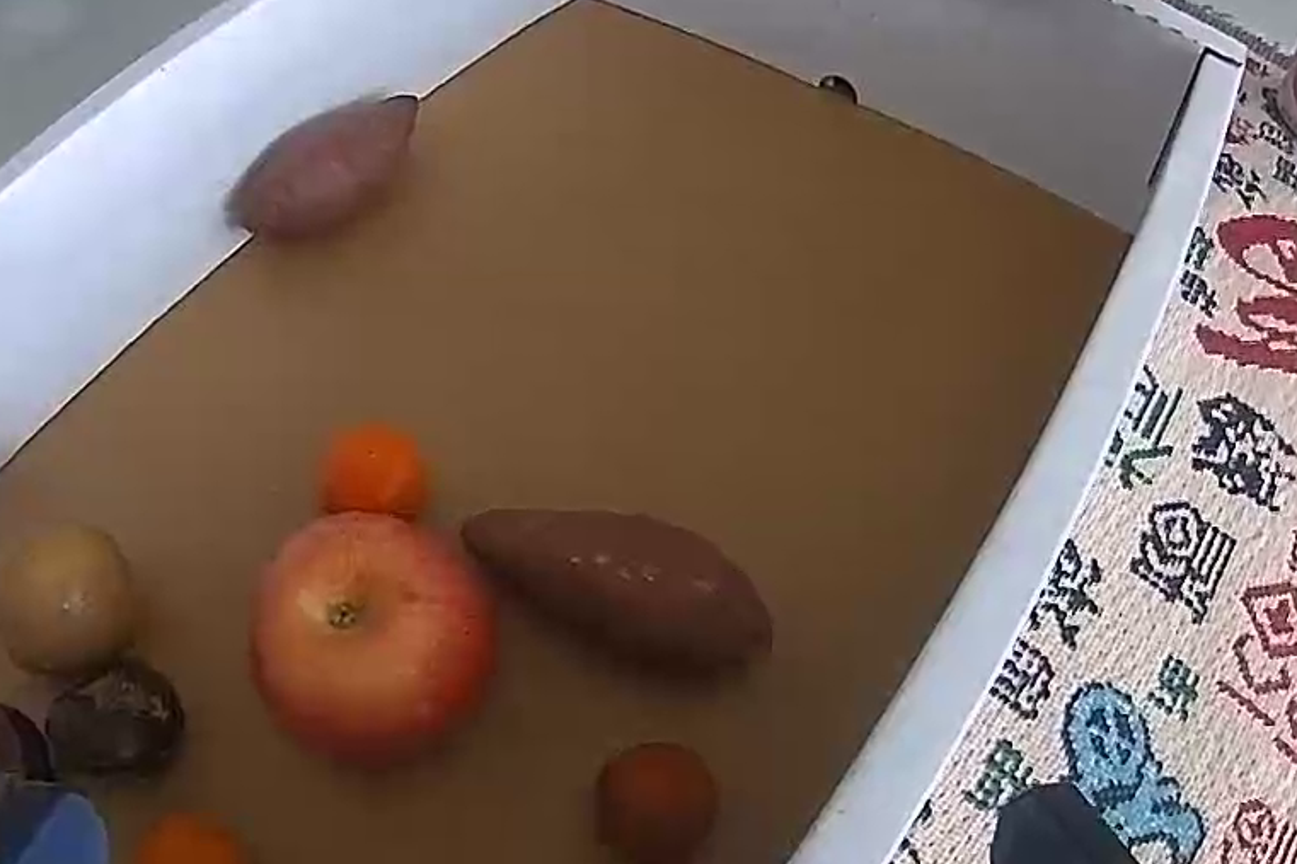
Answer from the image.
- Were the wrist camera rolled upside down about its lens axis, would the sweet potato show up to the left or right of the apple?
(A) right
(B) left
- B
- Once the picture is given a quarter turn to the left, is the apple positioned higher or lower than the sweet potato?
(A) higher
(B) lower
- B
